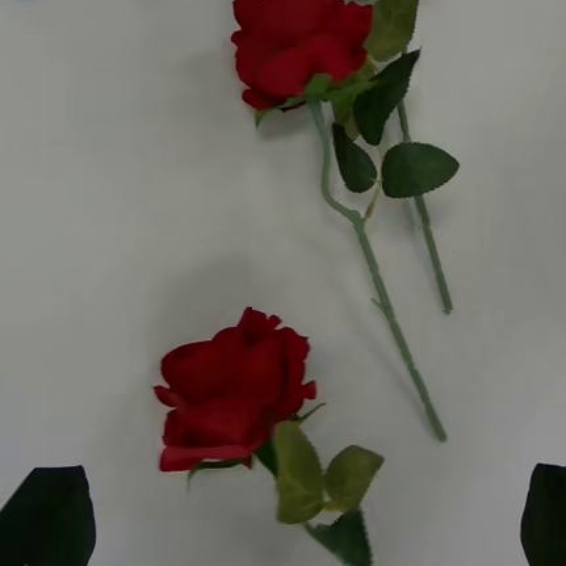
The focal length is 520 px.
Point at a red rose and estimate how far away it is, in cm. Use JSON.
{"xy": [233, 393], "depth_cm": 24.5}
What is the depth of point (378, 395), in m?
0.34
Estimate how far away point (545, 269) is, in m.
0.41
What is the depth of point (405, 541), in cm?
33.9
